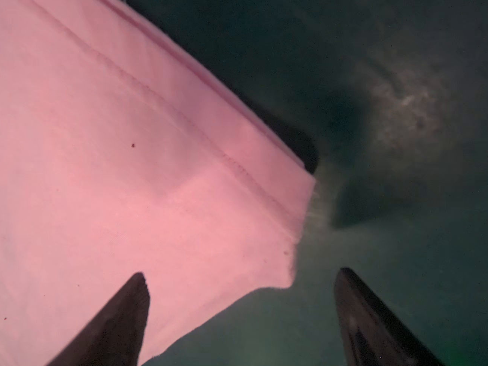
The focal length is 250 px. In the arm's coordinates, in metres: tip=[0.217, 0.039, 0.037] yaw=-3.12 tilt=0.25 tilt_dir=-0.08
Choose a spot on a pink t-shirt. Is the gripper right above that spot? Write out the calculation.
Pink t-shirt: pixel (76, 164)
Where the gripper would land: (246, 237)
Error right in the picture ≈ -0.084 m
Error up in the picture ≈ 0.027 m
Picture right, in the arm's axes = (cos(yaw), sin(yaw)) = (cos(-3.12), sin(-3.12)) = (-1.000, -0.022)
Picture up, in the arm's axes = (-sin(yaw), cos(yaw)) = (0.022, -1.000)
Move = error right · picture right + error up · picture up = -0.084 · (-1.000, -0.022) + 0.027 · (0.022, -1.000) = (0.085, -0.025) m
New position = tip + move = (0.217, 0.039) + (0.085, -0.025) = (0.302, 0.014) m
Length of the move = √(0.085² + (-0.025)²) = 0.089 m
Lined up (within 0.02 m)? 0.089 ≥ 0.02, so no
